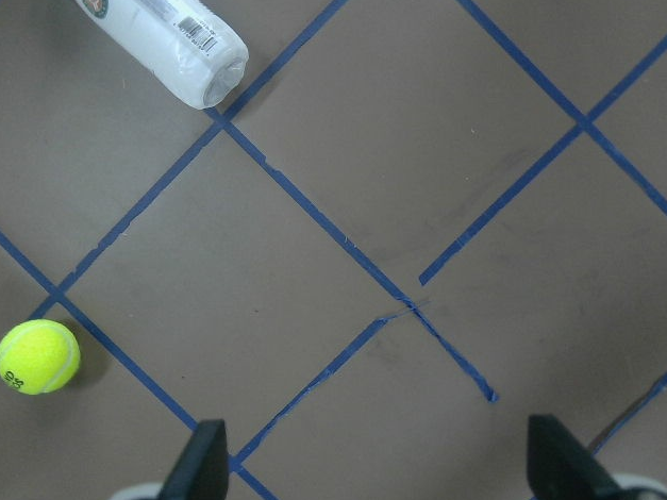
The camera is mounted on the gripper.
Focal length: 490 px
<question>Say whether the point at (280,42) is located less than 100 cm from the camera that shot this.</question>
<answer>yes</answer>
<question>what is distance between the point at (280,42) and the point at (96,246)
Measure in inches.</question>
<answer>10.4 in</answer>
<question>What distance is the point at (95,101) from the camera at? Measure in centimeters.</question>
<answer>47.4 cm</answer>
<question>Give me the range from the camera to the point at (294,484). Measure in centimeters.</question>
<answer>49.4 cm</answer>
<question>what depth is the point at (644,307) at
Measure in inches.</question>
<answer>18.5 in</answer>
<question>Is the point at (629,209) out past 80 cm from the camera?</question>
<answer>no</answer>
